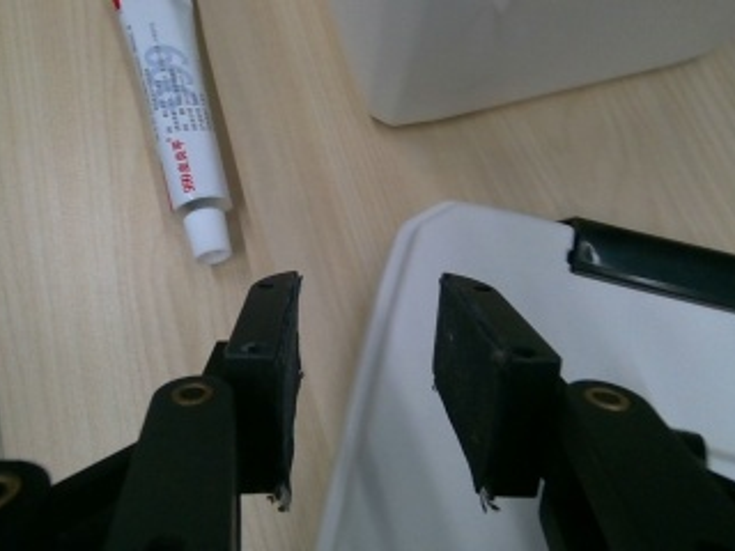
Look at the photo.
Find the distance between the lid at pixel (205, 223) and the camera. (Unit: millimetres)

174 millimetres

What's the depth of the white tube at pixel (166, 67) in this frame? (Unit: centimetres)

19 centimetres

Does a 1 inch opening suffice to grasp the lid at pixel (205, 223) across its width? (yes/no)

yes

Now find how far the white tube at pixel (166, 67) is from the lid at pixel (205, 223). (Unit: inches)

3 inches

